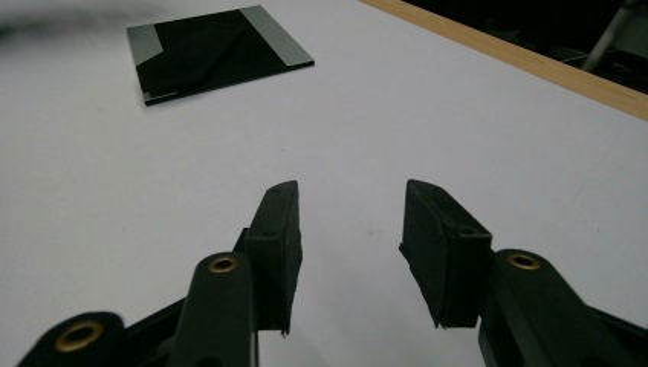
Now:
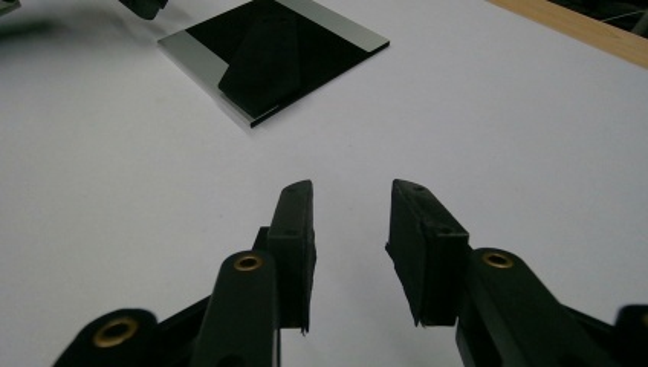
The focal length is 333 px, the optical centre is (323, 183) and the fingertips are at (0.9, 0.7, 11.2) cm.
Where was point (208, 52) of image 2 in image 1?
[160, 45]
